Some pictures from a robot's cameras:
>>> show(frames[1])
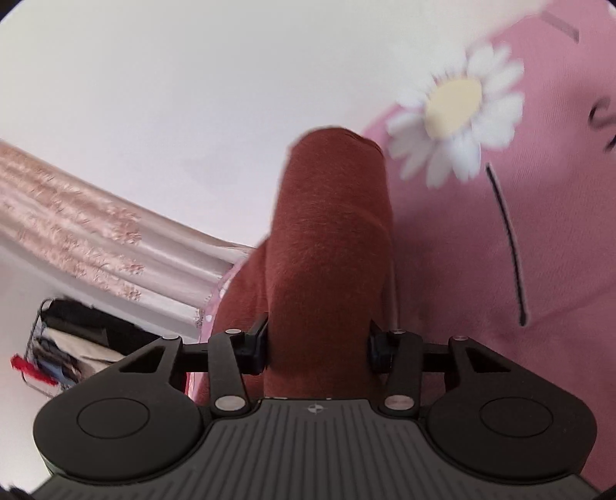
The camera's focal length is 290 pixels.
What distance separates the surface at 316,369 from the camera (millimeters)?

106 mm

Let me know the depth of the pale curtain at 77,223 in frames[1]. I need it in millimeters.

658 mm

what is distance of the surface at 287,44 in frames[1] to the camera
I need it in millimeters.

245 mm

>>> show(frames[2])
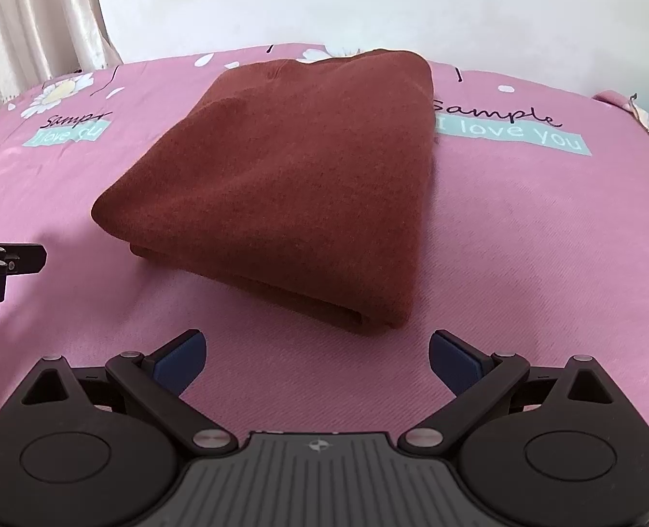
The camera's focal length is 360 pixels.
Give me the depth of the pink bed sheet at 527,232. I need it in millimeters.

225 mm

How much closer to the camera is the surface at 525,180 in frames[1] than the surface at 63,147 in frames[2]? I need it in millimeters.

243 mm

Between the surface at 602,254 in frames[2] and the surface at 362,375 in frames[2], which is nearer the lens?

the surface at 362,375 in frames[2]

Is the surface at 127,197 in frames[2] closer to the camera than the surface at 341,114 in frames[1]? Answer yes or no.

yes

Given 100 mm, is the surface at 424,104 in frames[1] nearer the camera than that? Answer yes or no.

no

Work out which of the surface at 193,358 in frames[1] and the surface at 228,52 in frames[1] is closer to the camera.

the surface at 193,358 in frames[1]

